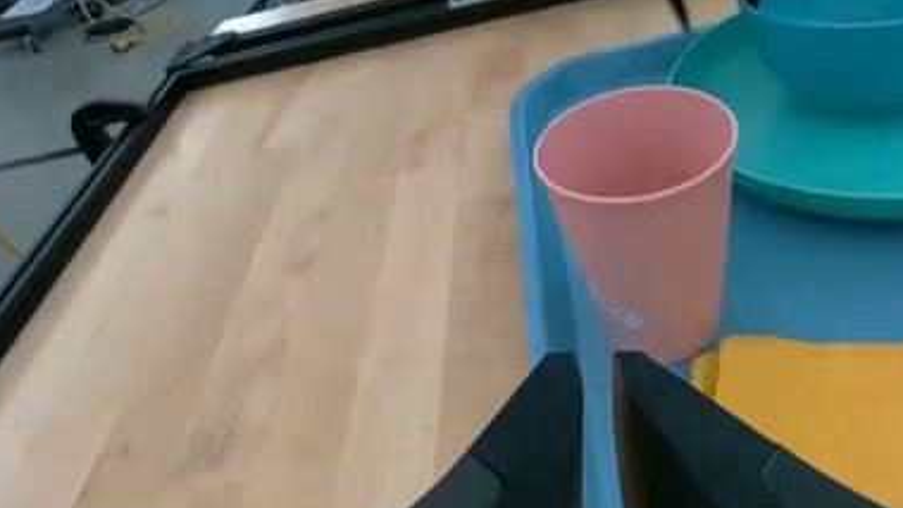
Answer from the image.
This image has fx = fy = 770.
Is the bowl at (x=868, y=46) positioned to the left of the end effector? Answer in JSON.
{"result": false}
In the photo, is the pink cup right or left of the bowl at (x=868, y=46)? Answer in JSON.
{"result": "left"}
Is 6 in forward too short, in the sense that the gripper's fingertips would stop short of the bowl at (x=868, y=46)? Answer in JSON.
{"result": true}
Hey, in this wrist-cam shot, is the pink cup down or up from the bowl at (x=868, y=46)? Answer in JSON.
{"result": "down"}
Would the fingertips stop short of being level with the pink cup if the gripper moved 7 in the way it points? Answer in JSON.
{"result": true}
